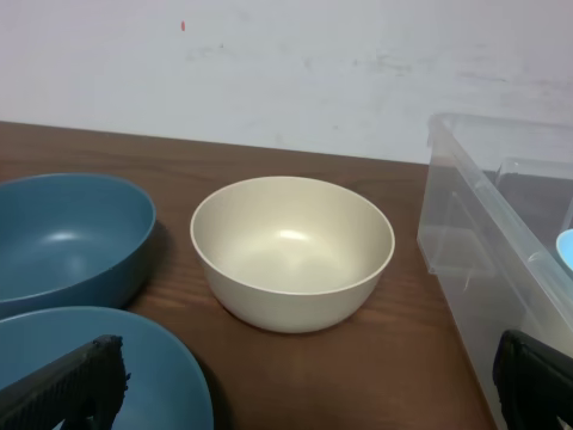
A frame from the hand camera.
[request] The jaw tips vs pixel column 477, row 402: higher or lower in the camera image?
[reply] higher
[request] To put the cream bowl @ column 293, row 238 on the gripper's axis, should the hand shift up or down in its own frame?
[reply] down
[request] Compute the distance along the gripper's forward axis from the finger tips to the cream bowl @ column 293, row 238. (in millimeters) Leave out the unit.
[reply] 269
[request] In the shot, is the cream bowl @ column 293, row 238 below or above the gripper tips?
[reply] above
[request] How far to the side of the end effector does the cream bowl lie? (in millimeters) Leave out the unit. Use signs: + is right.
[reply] -9
